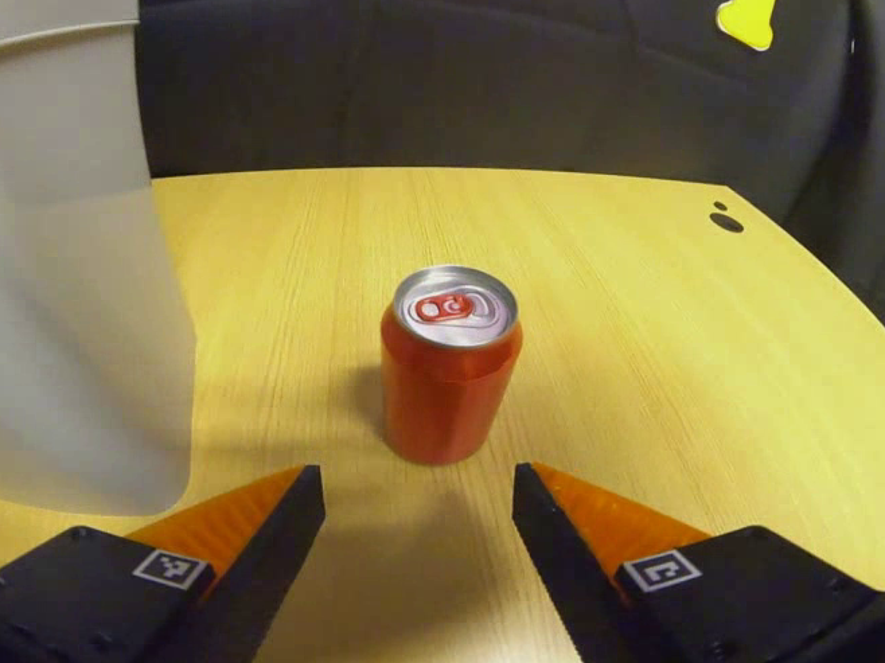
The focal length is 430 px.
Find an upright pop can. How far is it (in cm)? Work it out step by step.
Pixel: (449, 363)
Endpoints: (382, 365), (514, 365)
Apparent size = 514 - 382 = 132 px
Physical size ~ 6.0 cm
Distance from the camera = focal length * physical size / apparent size = 430 * 6.0 / 132 = 19.5 cm
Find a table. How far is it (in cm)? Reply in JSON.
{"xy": [706, 348], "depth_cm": 32.8}
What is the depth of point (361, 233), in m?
0.432
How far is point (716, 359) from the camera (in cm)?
31.8
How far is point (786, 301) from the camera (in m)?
0.394
